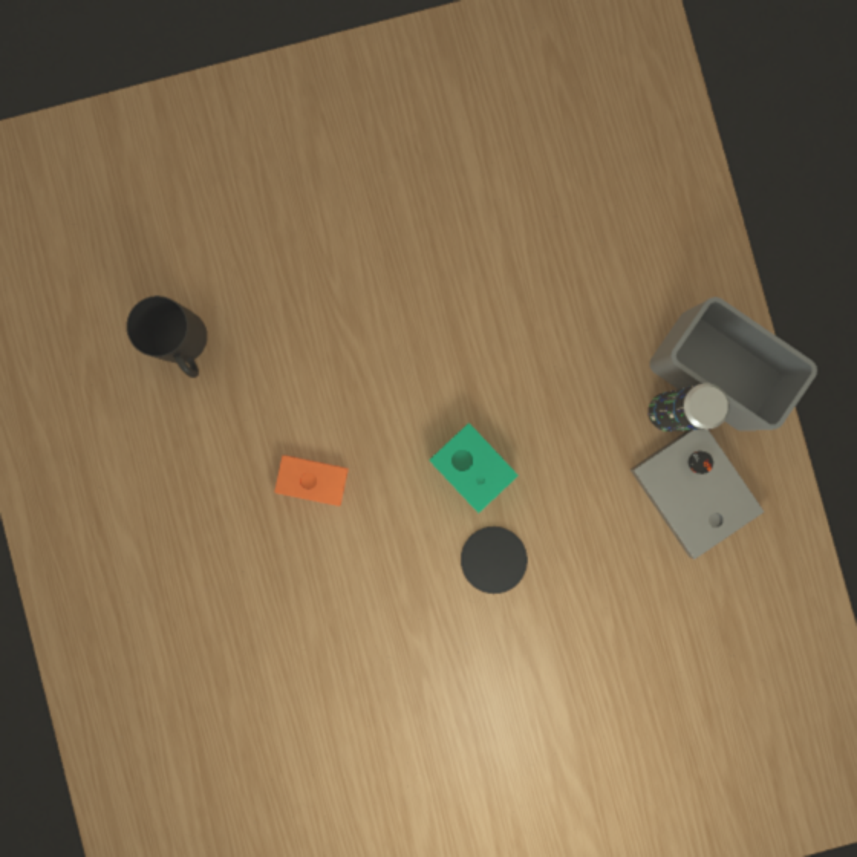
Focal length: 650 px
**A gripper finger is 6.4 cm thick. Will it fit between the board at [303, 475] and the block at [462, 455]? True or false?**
true

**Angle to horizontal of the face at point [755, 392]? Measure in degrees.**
about 0 degrees

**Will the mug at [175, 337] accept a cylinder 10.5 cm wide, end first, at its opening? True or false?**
false

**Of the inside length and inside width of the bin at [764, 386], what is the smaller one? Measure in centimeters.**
about 8.9 cm

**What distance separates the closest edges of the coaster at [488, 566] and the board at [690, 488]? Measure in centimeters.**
about 17.6 cm

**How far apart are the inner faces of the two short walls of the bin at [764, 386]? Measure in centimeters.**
about 15.2 cm

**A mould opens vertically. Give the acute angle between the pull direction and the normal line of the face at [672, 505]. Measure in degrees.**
about 0 degrees

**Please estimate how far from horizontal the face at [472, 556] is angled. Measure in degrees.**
about 0 degrees

